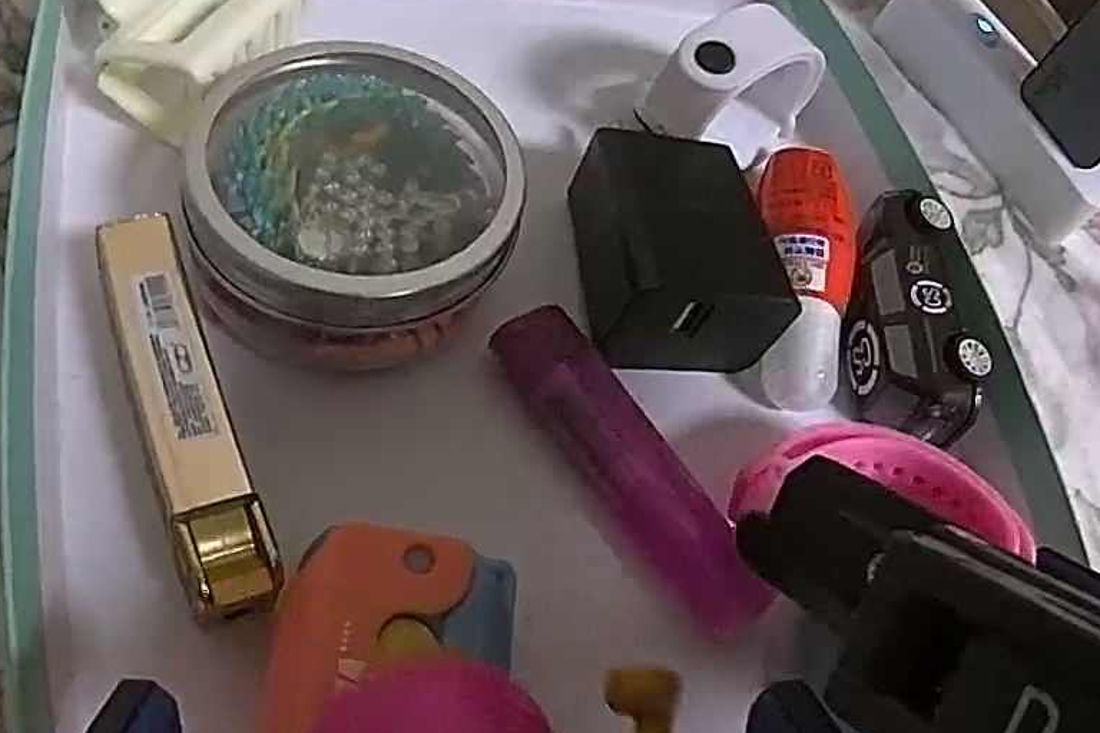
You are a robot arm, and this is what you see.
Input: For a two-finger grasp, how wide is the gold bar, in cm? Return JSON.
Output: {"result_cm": 1.6}
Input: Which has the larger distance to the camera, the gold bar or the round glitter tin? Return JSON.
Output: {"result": "round glitter tin"}
